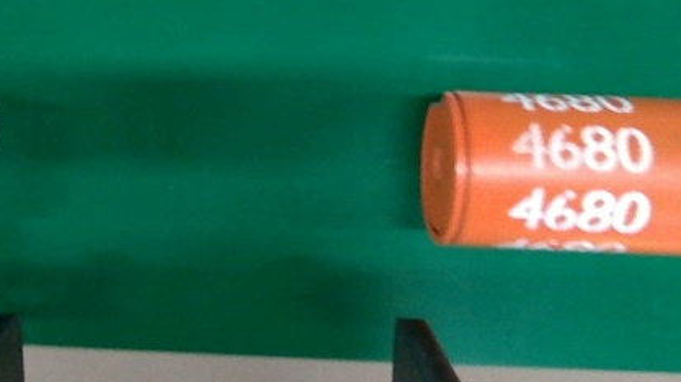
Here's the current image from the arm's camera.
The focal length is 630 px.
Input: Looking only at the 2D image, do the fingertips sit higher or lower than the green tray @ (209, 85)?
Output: Lower.
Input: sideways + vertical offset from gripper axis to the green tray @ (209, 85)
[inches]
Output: Left 0.1 inches, up 2.4 inches.
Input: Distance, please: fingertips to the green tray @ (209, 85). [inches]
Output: 3.0 inches.
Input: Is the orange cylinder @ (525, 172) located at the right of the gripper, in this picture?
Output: Yes.
